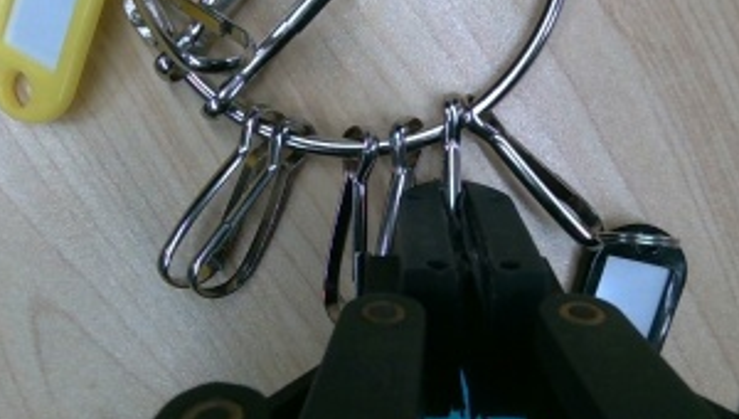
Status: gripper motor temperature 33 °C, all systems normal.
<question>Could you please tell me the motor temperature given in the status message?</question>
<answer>The gripper motor temperature is 33 °C.</answer>
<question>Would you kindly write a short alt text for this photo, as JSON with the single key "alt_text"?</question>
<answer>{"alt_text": "A black gripper reaching toward metal clips on a large ring, with key tags nearby on a wood-grain surface."}</answer>
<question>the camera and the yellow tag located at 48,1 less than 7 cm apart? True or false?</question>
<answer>False.</answer>
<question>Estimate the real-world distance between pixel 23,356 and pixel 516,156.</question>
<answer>10.8 cm.</answer>
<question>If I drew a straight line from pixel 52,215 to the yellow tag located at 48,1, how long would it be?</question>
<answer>4.1 cm.</answer>
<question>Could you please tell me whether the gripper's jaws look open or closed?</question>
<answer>The gripper's jaws look nearly closed, with a metal clip between their tips.</answer>
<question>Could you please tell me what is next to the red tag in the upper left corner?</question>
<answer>The tag in the upper left corner is actually yellow, and the nearest things to it are metal clips on a ring.</answer>
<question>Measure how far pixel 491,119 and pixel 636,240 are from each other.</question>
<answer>3.9 cm.</answer>
